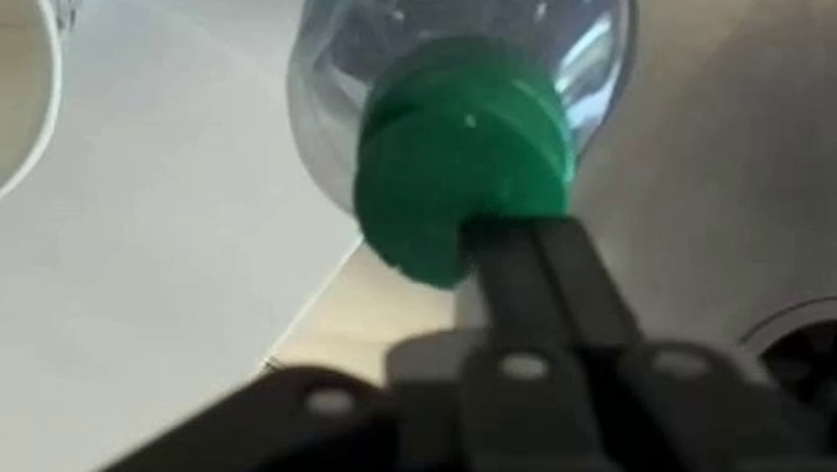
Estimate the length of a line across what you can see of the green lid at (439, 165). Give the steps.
Actual size ≈ 3.3 cm
Edge pixels: (357, 219), (556, 91)
Size in the image = √((556 − 357)² + (219 − 91)²) = 237 px
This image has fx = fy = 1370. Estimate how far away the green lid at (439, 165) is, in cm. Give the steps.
Distance = focal length × actual size / size in the image = 1370 × 3.3 / 237 = 19.1 cm
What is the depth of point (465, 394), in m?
0.12
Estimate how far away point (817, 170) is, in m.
0.61
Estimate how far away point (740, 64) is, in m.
0.58
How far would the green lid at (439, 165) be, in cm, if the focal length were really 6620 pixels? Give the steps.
Distance = focal length × actual size / size in the image = 6620 × 3.3 / 237 = 92.2 cm
